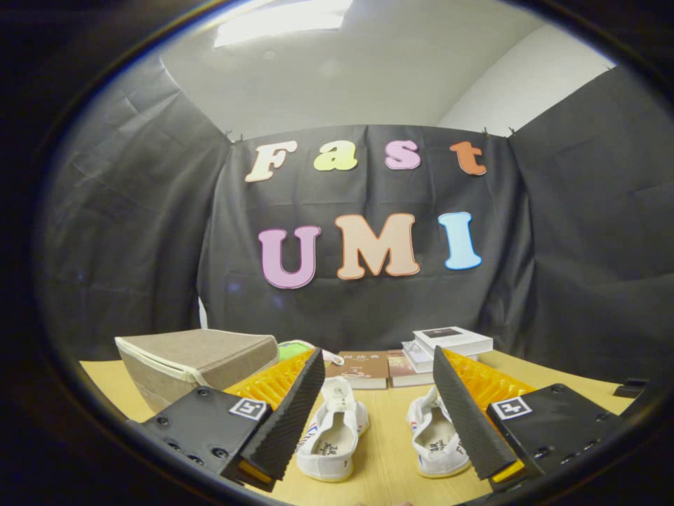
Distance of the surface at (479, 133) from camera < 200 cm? Yep
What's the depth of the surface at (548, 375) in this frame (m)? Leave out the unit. 0.29
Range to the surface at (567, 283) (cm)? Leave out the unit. 61
